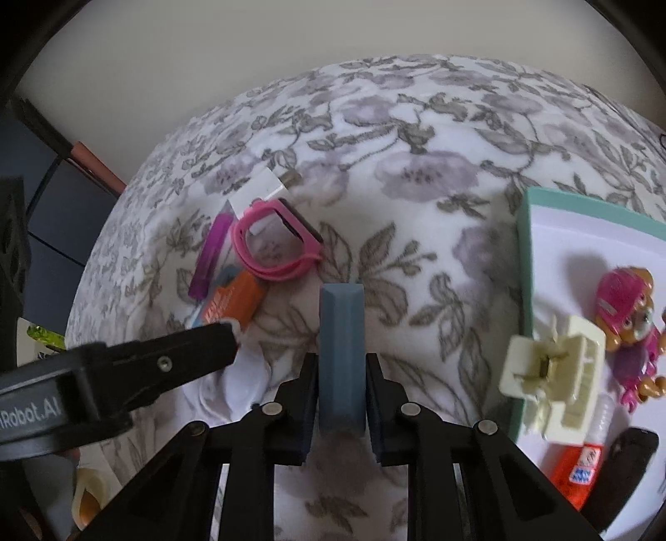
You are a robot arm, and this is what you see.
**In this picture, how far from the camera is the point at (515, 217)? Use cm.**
12.4

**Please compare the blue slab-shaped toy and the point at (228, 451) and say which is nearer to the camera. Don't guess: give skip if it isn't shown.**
point at (228, 451)

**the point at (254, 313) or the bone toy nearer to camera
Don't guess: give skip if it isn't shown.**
skip

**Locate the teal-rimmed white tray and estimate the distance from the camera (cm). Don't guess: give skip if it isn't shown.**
(525, 266), 9.8 cm

